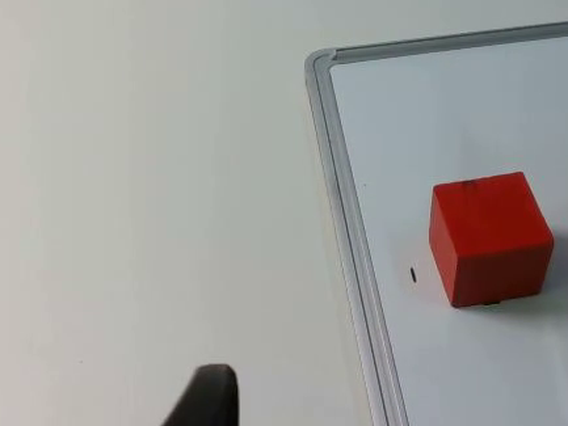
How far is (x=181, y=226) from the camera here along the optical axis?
1.646ft

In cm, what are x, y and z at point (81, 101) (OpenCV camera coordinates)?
(-14.6, -8.1, 58.0)

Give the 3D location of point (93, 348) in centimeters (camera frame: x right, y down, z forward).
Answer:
(-10.5, 7.5, 44.8)

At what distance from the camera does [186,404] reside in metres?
0.10

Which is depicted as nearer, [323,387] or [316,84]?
[323,387]

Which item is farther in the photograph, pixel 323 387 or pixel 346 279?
pixel 346 279

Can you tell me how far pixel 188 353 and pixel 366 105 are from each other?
223 mm

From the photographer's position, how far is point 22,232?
0.50 meters

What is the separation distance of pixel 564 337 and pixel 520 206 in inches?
2.98

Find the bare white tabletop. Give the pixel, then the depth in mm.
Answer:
(88, 189), 525 mm

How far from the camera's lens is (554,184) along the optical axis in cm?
50.4

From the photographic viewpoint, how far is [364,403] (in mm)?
420

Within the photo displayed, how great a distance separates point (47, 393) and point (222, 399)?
35.9cm

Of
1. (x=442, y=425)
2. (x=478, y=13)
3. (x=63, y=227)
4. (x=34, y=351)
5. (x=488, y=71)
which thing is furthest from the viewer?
(x=478, y=13)

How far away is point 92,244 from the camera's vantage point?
0.49 metres

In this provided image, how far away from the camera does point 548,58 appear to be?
0.58 metres

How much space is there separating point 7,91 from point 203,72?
0.475 ft

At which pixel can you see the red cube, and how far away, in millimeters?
(489, 240), 411 millimeters

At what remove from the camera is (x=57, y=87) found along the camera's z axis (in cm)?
59.2
